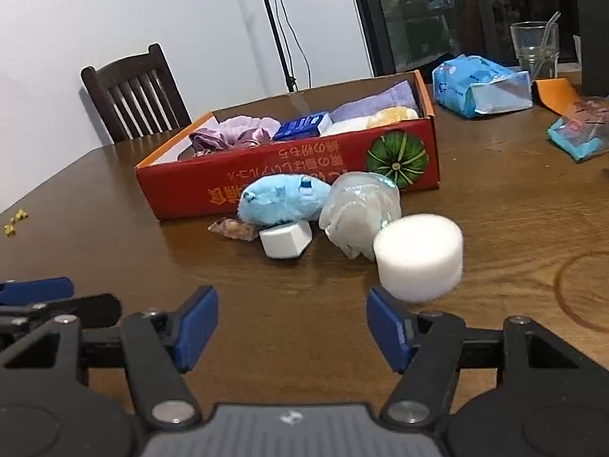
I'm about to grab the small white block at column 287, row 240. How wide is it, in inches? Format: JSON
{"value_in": 1.0}

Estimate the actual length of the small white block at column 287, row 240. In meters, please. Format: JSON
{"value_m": 0.040}

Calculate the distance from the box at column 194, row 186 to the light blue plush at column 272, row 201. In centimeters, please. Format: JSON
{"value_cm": 13.4}

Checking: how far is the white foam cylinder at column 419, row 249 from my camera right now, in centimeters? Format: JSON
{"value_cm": 23.9}

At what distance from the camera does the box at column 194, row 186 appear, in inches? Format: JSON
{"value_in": 16.4}

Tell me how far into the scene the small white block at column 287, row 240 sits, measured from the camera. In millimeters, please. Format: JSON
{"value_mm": 311}

